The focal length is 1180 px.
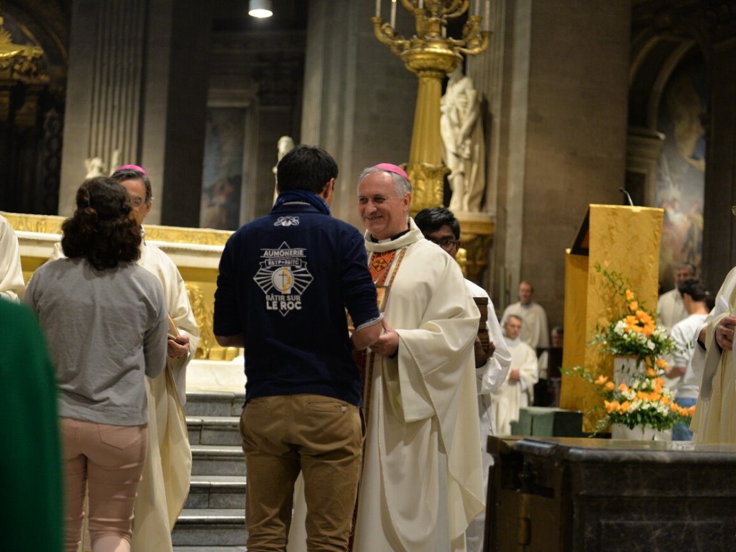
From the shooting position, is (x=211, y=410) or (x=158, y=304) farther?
(x=211, y=410)

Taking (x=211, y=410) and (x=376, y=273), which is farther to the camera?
(x=211, y=410)

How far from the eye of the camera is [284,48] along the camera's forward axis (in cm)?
2752

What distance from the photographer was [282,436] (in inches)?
140

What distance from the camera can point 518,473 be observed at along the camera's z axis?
11.5 feet

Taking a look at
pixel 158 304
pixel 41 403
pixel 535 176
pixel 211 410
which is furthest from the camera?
pixel 535 176

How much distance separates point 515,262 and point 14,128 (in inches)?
616

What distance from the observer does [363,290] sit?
361 cm

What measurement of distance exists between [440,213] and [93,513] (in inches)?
87.5

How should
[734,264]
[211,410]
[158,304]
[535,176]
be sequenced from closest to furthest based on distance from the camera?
[158,304] → [211,410] → [535,176] → [734,264]

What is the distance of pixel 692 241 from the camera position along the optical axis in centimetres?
2463

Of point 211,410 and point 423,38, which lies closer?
point 211,410

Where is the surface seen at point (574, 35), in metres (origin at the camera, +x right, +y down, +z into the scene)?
(2.69, -3.13, 15.39)

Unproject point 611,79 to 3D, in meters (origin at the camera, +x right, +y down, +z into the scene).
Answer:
(3.24, -2.61, 15.70)

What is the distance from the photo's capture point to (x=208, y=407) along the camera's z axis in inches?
287

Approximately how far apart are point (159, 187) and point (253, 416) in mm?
16884

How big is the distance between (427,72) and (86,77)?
10411 millimetres

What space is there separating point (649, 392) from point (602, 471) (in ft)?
14.9

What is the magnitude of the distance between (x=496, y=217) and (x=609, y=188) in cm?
157

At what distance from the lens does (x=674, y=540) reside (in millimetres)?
3153

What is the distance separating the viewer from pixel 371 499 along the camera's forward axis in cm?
423

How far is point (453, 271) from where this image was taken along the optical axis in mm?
4475

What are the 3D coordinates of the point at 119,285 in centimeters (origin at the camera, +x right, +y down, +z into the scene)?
(-80, 3, 382)
